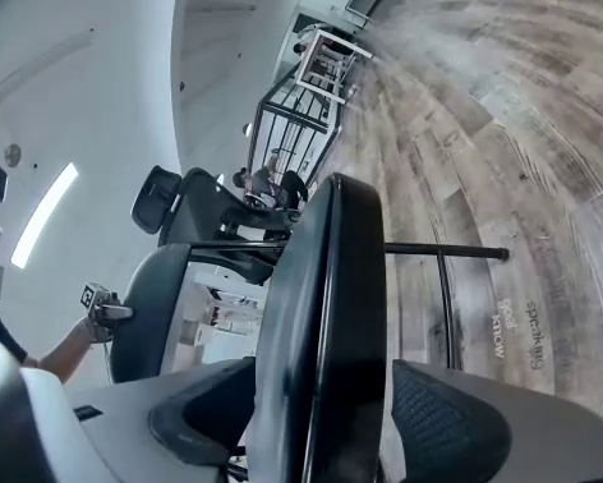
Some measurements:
Q1. Find the depth of the point at column 234, row 201. (Unit: meters) Round it.
A1. 1.2 m

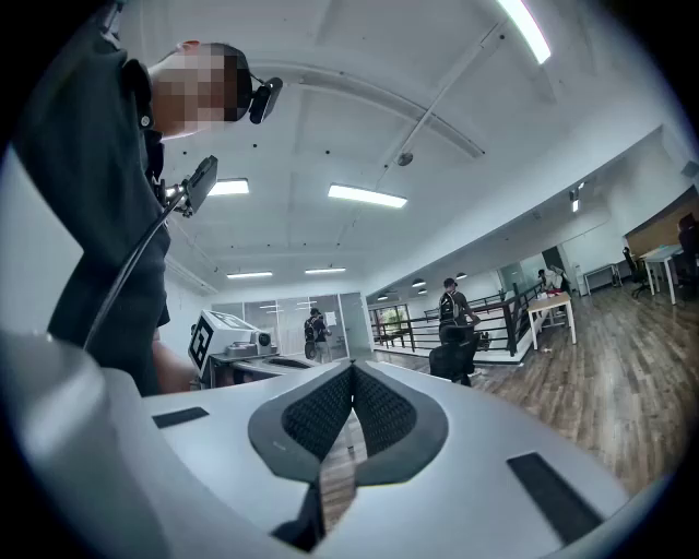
Q2. Find the depth of the point at column 407, row 188. (Unit: meters) Round it.
A2. 3.0 m

